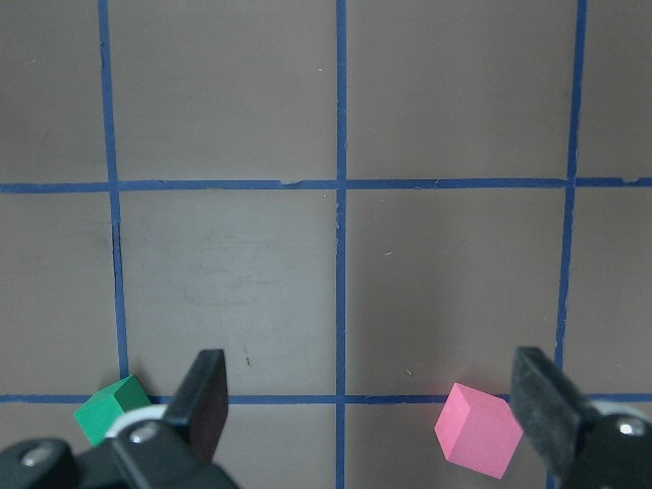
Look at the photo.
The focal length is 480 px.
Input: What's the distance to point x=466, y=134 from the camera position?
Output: About 48.4 centimeters from the camera.
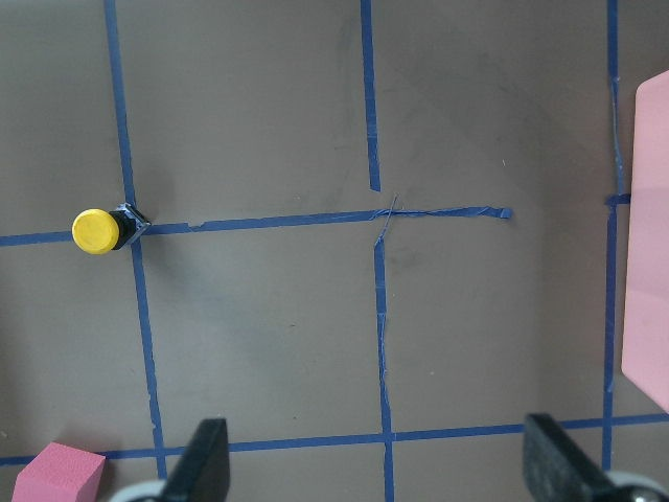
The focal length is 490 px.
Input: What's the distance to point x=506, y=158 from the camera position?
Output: About 47.3 centimeters from the camera.
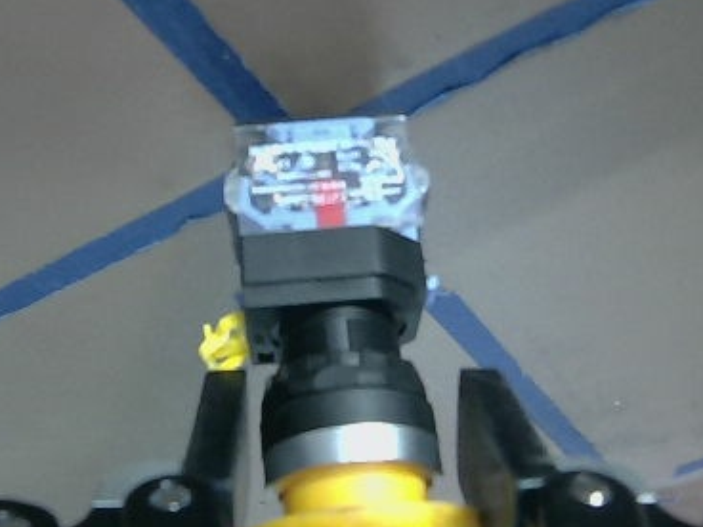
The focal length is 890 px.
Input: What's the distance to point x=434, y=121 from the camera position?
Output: About 18.8 centimeters from the camera.
